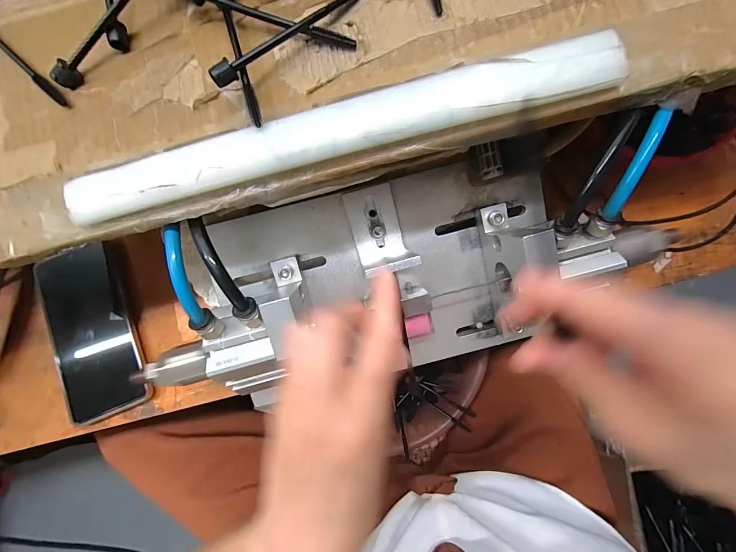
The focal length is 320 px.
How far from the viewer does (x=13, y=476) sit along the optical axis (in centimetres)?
105.8

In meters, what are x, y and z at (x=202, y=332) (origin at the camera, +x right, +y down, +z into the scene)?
(-0.101, 0.034, 0.193)

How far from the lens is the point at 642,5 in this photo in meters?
0.167

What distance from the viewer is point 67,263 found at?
1.013ft

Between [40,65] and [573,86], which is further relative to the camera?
[40,65]

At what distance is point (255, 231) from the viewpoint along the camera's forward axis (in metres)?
0.257

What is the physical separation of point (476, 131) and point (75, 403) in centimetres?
40.5

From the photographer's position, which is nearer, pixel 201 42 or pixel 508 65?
pixel 508 65

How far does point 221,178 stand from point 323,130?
0.058 m

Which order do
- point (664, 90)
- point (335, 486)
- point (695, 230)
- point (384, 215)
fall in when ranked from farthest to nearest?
point (695, 230), point (384, 215), point (664, 90), point (335, 486)

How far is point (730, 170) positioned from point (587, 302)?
1.114 feet

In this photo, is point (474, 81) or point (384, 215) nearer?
point (474, 81)

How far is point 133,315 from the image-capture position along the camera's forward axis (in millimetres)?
306

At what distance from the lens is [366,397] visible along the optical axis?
0.146 m

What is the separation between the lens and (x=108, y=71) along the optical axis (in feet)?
0.611

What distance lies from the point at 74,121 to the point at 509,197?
296 mm

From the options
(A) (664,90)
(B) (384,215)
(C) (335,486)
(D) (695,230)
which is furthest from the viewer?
(D) (695,230)

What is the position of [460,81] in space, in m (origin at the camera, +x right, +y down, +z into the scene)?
(0.046, -0.097, 0.157)

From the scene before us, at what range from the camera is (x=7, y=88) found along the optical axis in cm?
18.9

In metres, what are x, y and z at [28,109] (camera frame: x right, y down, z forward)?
(-0.201, -0.099, 0.187)

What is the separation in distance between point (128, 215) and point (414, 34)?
0.610 ft

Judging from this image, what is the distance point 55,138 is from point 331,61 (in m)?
0.166

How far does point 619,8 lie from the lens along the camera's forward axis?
0.168 meters
